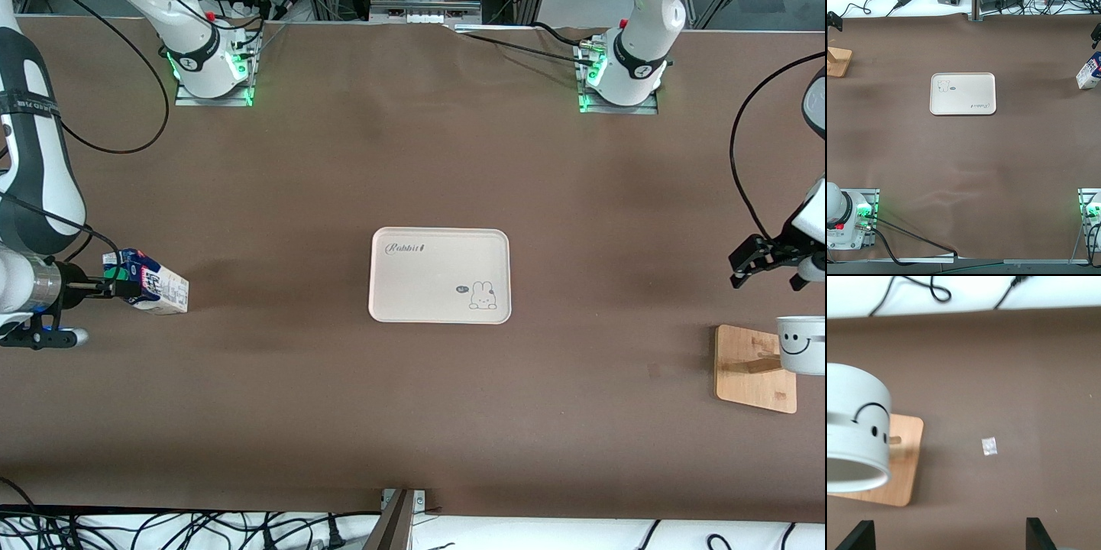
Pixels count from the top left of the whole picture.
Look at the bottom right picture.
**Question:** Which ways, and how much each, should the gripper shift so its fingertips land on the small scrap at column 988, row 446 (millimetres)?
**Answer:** 48 right, 2 up, 305 forward

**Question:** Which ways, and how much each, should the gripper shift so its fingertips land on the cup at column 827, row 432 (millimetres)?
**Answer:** 88 left, 58 up, 18 forward

